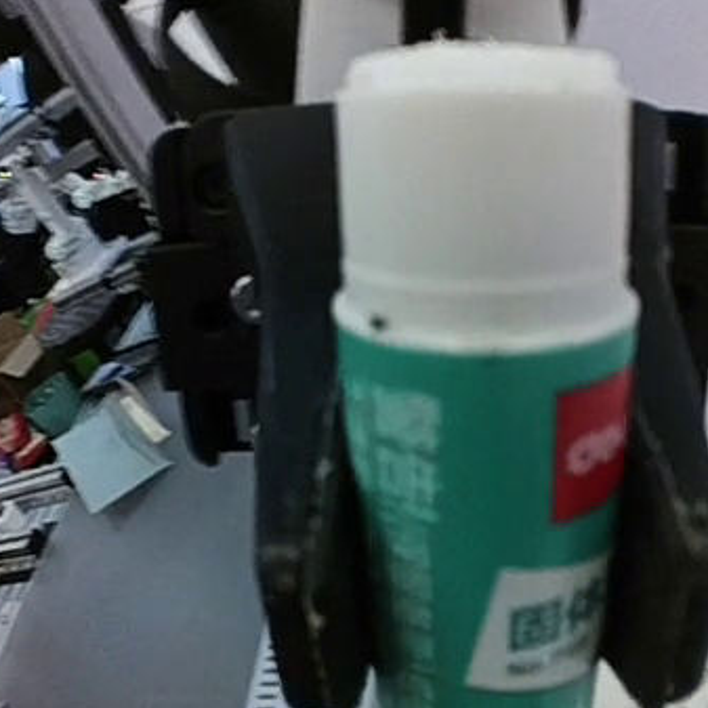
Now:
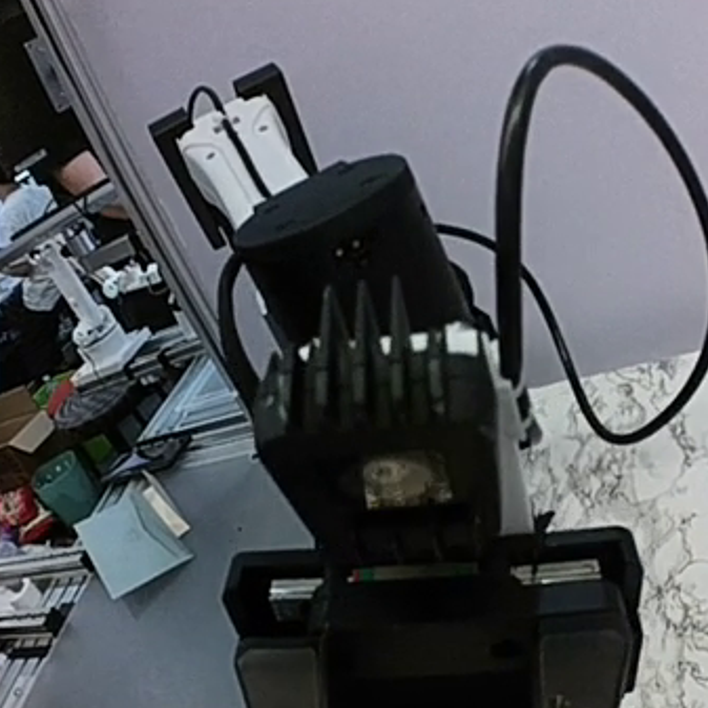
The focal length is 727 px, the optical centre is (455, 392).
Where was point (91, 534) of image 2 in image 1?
[70, 449]
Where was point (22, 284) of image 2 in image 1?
[2, 209]
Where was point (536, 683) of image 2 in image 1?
moved
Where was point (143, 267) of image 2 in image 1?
[113, 173]
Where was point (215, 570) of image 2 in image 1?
[195, 475]
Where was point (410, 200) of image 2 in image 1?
moved
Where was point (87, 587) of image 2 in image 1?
[69, 504]
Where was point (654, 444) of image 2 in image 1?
hidden
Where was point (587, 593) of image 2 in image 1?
moved
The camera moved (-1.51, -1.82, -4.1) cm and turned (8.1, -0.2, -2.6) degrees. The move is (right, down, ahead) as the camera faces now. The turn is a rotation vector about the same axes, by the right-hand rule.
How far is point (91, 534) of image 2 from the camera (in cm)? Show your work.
Same point in image 1: (70, 449)
Lens distortion: too large to triangulate
Estimated depth ≈ 87.1 cm
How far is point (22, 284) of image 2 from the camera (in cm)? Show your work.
Same point in image 1: (2, 209)
Lens distortion: too large to triangulate
Estimated depth ≈ 296.6 cm
